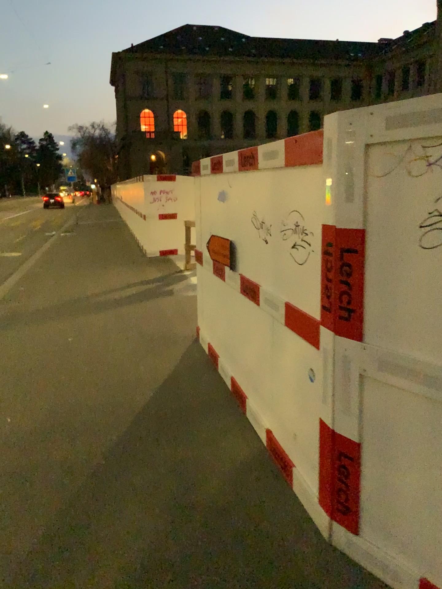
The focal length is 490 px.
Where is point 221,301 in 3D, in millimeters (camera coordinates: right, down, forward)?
(9, 125, 4602)

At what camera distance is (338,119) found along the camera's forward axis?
6.95 ft

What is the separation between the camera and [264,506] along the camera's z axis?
2.85 meters

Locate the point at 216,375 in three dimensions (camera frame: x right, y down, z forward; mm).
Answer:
(-35, 841, 4762)

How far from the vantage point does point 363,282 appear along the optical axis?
218 cm

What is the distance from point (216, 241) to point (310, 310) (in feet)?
6.93

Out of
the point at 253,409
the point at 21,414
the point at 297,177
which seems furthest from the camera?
the point at 21,414

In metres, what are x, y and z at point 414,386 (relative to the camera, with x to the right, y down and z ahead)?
(0.79, 0.40, 2.01)

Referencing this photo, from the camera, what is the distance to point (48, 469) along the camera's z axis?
3283mm

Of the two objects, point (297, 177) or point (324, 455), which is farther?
point (297, 177)

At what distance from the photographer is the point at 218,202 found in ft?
14.6

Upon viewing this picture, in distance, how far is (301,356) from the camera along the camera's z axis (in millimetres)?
2787

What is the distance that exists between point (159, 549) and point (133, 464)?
2.74 ft

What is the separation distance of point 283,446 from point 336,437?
776 millimetres

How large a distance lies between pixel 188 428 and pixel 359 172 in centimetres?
245

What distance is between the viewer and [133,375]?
482 centimetres

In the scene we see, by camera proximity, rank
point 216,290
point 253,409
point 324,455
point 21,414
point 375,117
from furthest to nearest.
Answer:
point 216,290
point 21,414
point 253,409
point 324,455
point 375,117

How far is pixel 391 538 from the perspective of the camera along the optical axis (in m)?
2.24

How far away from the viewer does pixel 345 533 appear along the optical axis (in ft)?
8.09

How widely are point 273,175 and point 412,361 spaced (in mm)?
1515

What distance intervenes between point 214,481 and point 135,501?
500 mm

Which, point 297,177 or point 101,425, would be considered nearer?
point 297,177
